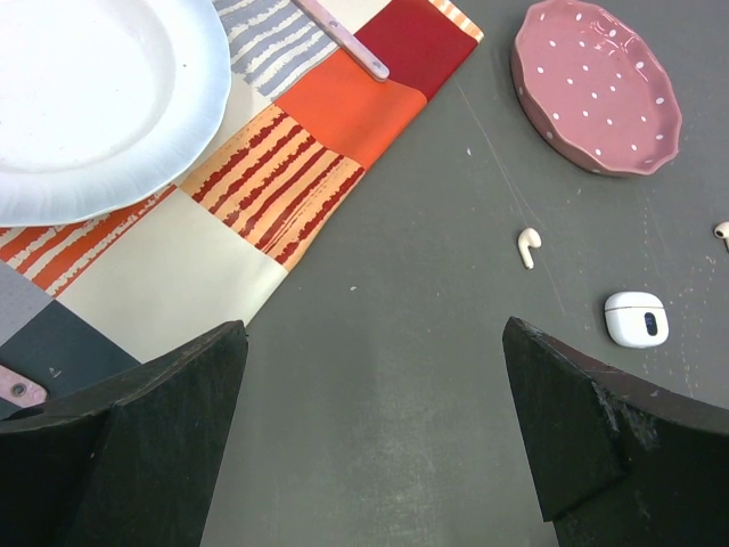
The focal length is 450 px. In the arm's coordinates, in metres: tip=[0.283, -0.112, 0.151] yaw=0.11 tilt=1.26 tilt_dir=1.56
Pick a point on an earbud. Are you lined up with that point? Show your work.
Earbud: at (530, 238)
Where the gripper would land, going straight down: (297, 381)
Offset right in the picture ≈ 0.174 m
Offset up in the picture ≈ 0.118 m
Picture right, in the arm's axes = (cos(yaw), sin(yaw)) = (cos(0.11), sin(0.11)) = (0.994, 0.110)
Picture up, in the arm's axes = (-sin(yaw), cos(yaw)) = (-0.110, 0.994)
Move = offset right × picture right + offset up × picture up = 0.174 × (0.994, 0.110) + 0.118 × (-0.110, 0.994) = (0.160, 0.136) m
New position = tip + move = (0.283, -0.112) + (0.160, 0.136) = (0.443, 0.024) m
Distance to move = √(0.160² + 0.136²) = 0.210 m
Lined up (within 0.02 m)? 0.210 ≥ 0.02, so no
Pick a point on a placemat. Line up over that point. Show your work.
Placemat: at (153, 272)
Where the gripper would land, going straight down: (297, 381)
Offset right in the picture ≈ -0.089 m
Offset up in the picture ≈ 0.056 m
Picture right, in the arm's axes = (cos(yaw), sin(yaw)) = (cos(0.11), sin(0.11)) = (0.994, 0.110)
Picture up, in the arm's axes = (-sin(yaw), cos(yaw)) = (-0.110, 0.994)
Move = offset right × picture right + offset up × picture up = -0.089 × (0.994, 0.110) + 0.056 × (-0.110, 0.994) = (-0.095, 0.046) m
New position = tip + move = (0.283, -0.112) + (-0.095, 0.046) = (0.188, -0.066) m
Distance to move = √((-0.095)² + 0.046²) = 0.106 m
Lined up before the move (within 0.02 m)? 0.106 ≥ 0.02, so no
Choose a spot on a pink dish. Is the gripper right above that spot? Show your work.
Pink dish: at (594, 88)
Where the gripper would land, going straight down: (297, 381)
Offset right in the picture ≈ 0.268 m
Offset up in the picture ≈ 0.292 m
Picture right, in the arm's axes = (cos(yaw), sin(yaw)) = (cos(0.11), sin(0.11)) = (0.994, 0.110)
Picture up, in the arm's axes = (-sin(yaw), cos(yaw)) = (-0.110, 0.994)
Move = offset right × picture right + offset up × picture up = 0.268 × (0.994, 0.110) + 0.292 × (-0.110, 0.994) = (0.234, 0.320) m
New position = tip + move = (0.283, -0.112) + (0.234, 0.320) = (0.517, 0.208) m
Distance to move = √(0.234² + 0.320²) = 0.396 m
Lined up (within 0.02 m)? 0.396 ≥ 0.02, so no
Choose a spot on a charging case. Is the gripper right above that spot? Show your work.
Charging case: at (636, 318)
Where the gripper would land, going straight down: (297, 381)
Offset right in the picture ≈ 0.258 m
Offset up in the picture ≈ 0.058 m
Picture right, in the arm's axes = (cos(yaw), sin(yaw)) = (cos(0.11), sin(0.11)) = (0.994, 0.110)
Picture up, in the arm's axes = (-sin(yaw), cos(yaw)) = (-0.110, 0.994)
Move = offset right × picture right + offset up × picture up = 0.258 × (0.994, 0.110) + 0.058 × (-0.110, 0.994) = (0.250, 0.086) m
New position = tip + move = (0.283, -0.112) + (0.250, 0.086) = (0.533, -0.026) m
Distance to move = √(0.250² + 0.086²) = 0.264 m
Lined up (within 0.02 m)? 0.264 ≥ 0.02, so no
